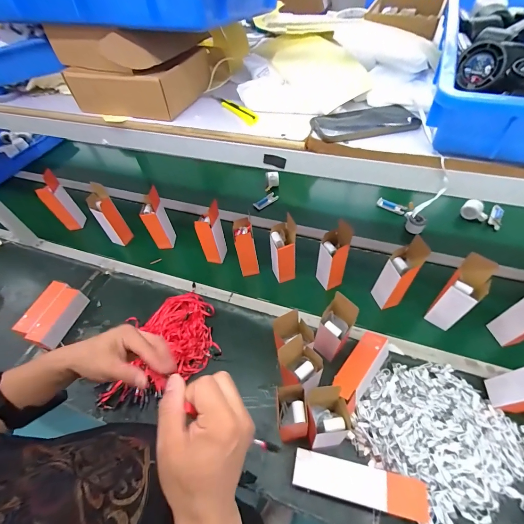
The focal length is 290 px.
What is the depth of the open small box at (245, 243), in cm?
92.3
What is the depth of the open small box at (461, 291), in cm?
73.2
